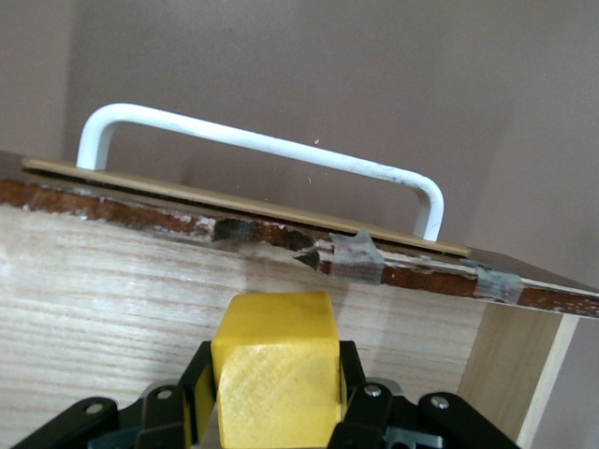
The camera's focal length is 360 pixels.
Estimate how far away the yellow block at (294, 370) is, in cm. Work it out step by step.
Physical size: about 4.7 cm
Edge pixels: (214, 372), (338, 369)
Size in the image = sqrt((338 - 214)^2 + (372 - 369)^2) = 124 px
Distance from the camera = focal length * physical size / size in the image = 360 * 4.7 / 124 = 13.6 cm
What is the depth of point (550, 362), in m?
0.182
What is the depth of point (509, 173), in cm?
32.9
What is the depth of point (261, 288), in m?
0.202
